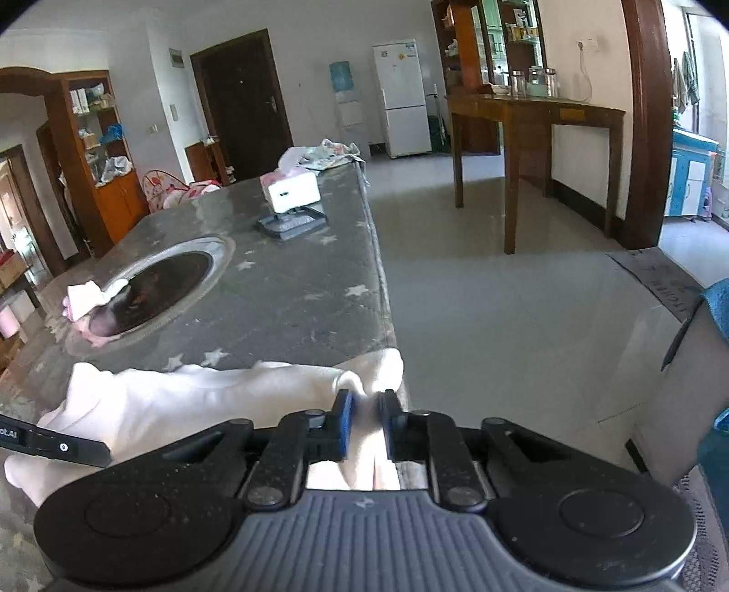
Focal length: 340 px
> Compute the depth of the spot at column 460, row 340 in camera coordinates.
4.0 feet.
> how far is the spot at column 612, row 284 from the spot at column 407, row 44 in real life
11.0 feet.
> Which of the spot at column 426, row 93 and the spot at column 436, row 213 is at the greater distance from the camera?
The spot at column 426, row 93.
